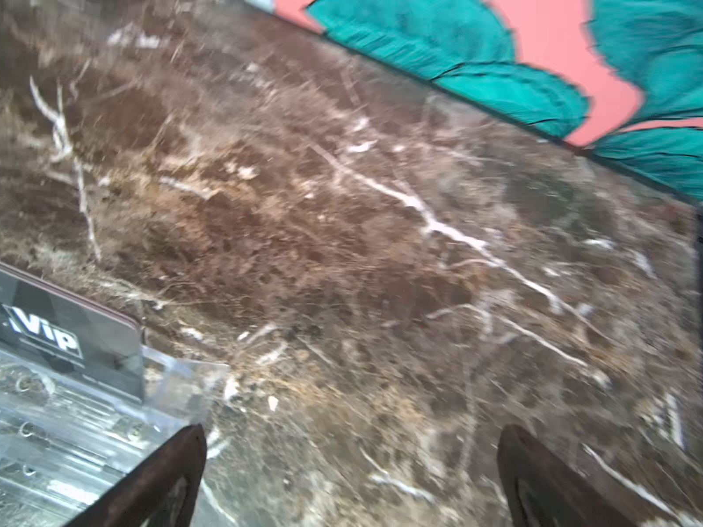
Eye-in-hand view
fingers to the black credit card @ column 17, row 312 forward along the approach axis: 1.7 inches
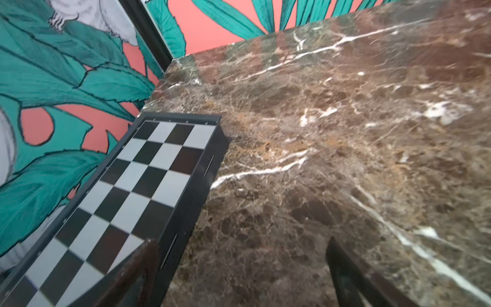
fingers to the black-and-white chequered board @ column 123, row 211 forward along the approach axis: 1.9 inches
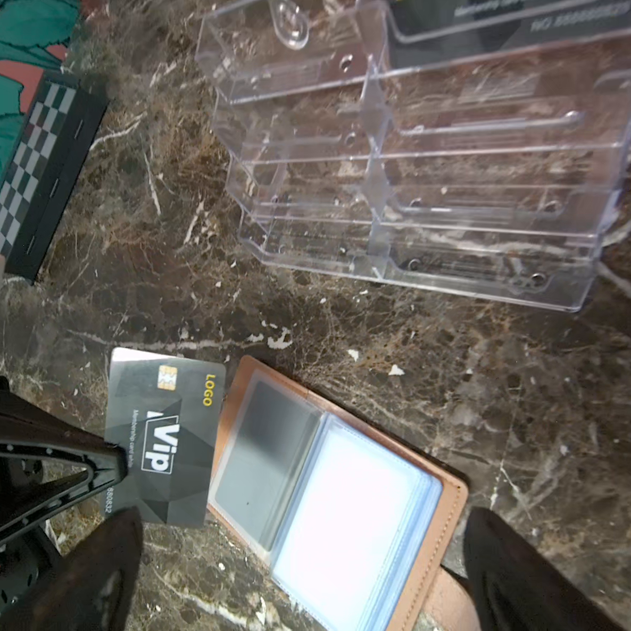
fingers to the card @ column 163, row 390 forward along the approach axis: 3.0 inches
